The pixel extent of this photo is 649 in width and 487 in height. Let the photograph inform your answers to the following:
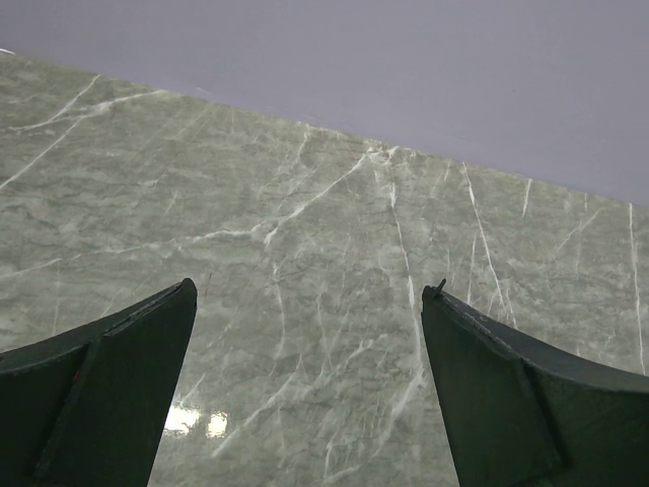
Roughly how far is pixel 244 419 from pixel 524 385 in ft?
0.868

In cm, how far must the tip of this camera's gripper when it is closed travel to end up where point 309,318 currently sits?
20.0

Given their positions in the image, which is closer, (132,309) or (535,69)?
(132,309)

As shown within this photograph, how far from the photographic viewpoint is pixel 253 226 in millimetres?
373

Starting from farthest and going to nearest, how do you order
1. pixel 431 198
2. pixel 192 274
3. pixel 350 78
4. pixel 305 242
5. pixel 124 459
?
pixel 431 198, pixel 350 78, pixel 305 242, pixel 192 274, pixel 124 459

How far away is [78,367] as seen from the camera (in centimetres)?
8.0

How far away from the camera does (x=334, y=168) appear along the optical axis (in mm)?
427

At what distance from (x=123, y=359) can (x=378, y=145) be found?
1.330ft

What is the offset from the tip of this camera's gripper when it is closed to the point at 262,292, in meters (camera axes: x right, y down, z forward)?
(-0.047, 0.023, 0.196)

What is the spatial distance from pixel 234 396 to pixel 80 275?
15.7cm

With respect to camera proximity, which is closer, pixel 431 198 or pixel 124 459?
pixel 124 459

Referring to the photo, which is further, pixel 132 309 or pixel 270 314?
pixel 270 314

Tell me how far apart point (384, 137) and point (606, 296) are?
0.304 meters

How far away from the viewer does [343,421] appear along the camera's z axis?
1.022ft

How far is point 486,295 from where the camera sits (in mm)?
397

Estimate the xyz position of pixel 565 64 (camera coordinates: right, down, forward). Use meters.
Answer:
(0.230, -0.172, 0.372)

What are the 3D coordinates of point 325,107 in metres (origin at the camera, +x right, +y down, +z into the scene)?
(0.002, -0.152, 0.433)

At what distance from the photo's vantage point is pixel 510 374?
3.10 inches

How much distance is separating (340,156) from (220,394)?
26.9 centimetres

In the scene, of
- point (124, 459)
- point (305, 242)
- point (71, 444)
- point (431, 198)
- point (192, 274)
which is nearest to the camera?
point (71, 444)

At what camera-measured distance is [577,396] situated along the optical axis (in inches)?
2.27

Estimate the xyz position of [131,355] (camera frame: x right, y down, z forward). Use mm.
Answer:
(-49, 28, 101)

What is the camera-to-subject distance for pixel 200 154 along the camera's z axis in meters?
0.396

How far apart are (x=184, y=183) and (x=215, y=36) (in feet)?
0.473

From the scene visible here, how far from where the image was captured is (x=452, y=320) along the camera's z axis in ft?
0.374

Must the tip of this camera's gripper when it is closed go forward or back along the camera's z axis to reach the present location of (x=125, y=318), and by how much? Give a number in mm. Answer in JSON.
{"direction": "back", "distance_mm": 44}

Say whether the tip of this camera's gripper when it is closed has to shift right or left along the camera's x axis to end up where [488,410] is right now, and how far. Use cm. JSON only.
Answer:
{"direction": "right", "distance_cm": 4.3}
